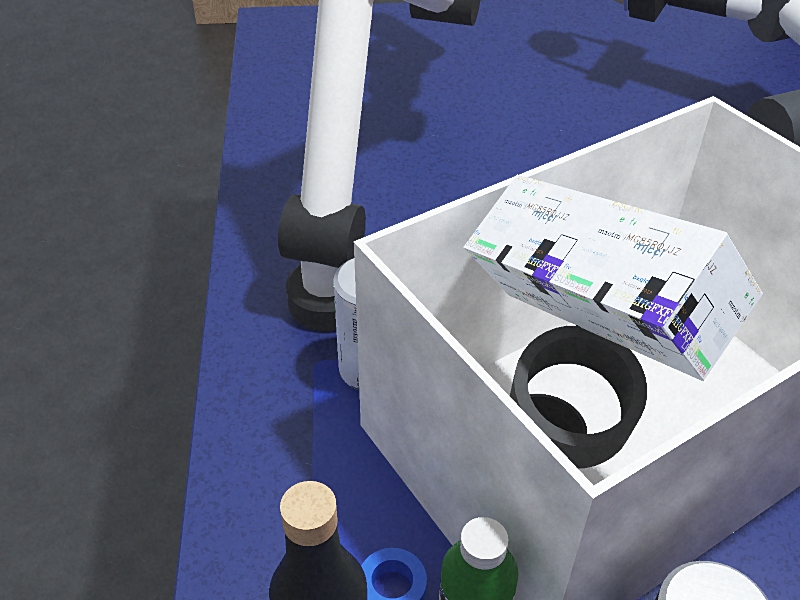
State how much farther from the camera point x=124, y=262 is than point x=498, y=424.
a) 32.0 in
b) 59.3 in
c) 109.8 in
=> b) 59.3 in
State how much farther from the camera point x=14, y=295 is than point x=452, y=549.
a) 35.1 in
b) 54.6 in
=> b) 54.6 in
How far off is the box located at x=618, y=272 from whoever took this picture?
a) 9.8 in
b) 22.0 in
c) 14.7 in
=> b) 22.0 in
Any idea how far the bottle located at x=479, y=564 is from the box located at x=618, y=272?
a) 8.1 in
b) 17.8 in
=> a) 8.1 in
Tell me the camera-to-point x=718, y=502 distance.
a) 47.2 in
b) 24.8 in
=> b) 24.8 in
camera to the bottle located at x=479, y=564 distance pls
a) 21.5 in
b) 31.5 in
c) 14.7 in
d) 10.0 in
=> a) 21.5 in
